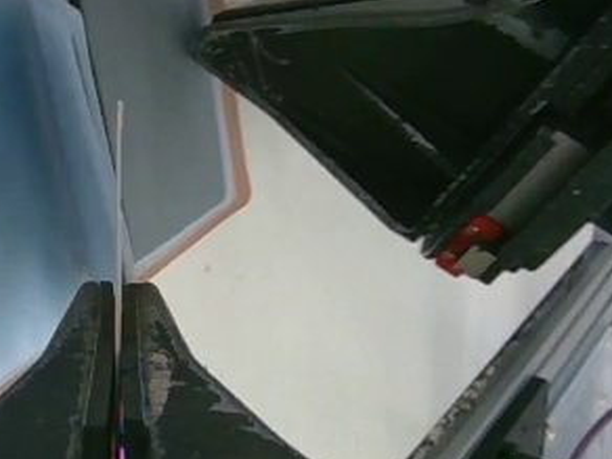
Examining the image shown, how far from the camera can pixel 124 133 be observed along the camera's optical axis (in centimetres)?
24.0

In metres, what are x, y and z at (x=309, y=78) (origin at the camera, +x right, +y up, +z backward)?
(0.000, 0.041, -0.251)

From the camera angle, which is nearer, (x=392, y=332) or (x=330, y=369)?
(x=330, y=369)

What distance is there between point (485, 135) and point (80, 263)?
11.0 centimetres

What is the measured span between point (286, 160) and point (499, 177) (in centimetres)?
11.9

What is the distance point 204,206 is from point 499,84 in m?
0.094

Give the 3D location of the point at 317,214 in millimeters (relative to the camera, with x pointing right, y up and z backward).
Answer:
(3, 6, -361)

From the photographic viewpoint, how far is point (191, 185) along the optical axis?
0.892 ft

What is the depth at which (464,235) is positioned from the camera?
0.239 m

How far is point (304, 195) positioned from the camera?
0.350 meters

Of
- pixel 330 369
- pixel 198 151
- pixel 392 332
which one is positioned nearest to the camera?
pixel 198 151

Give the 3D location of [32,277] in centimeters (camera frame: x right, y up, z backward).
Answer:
(-6.9, -1.2, -22.1)

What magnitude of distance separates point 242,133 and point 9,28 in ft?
0.354

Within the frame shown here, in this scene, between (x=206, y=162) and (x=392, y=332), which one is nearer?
(x=206, y=162)

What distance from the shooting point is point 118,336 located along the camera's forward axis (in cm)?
11.2

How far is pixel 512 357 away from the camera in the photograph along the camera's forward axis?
617 mm

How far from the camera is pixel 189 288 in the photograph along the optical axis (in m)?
0.294

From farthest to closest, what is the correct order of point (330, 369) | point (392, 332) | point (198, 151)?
point (392, 332), point (330, 369), point (198, 151)

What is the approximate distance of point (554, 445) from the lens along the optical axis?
2.355 feet

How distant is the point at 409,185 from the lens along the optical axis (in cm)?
25.3

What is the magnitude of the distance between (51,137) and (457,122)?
4.12 inches

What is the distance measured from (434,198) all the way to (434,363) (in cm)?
26.4

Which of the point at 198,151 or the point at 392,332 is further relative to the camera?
the point at 392,332
